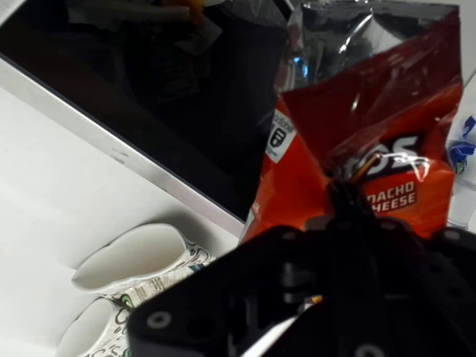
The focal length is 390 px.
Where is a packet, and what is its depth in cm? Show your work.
Pixel: (370, 81)
Endpoints: (274, 116), (447, 133)
Size in the image = √((447 − 274)² + (133 − 116)²) = 174 px
Physical size ≈ 6.8 cm
Depth = focal length × physical size ÷ size in the image = 390 × 6.8 ÷ 174 = 15.2 cm
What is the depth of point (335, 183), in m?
0.15
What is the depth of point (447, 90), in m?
0.14
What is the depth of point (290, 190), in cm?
15.8
